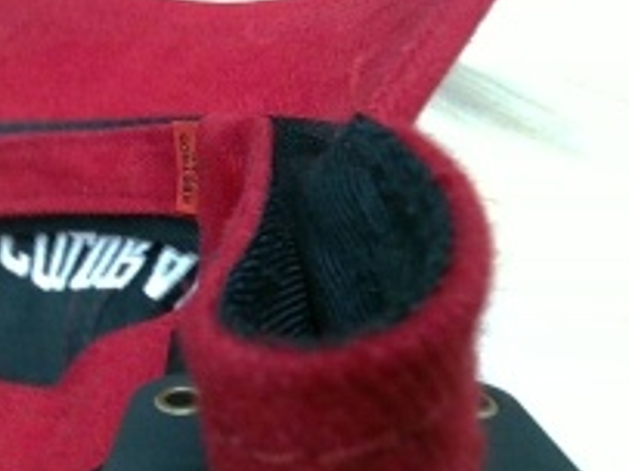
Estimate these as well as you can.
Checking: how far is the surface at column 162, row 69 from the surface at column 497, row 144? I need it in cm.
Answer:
roughly 9.6 cm
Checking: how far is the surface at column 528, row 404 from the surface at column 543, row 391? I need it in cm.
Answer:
roughly 0.5 cm
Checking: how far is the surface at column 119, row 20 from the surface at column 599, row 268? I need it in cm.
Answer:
roughly 14.9 cm
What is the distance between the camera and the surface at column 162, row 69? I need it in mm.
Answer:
191 mm, roughly.
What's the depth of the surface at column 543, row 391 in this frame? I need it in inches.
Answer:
It's 5.9 in away.
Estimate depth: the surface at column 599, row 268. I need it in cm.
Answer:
Estimated at 16.9 cm.
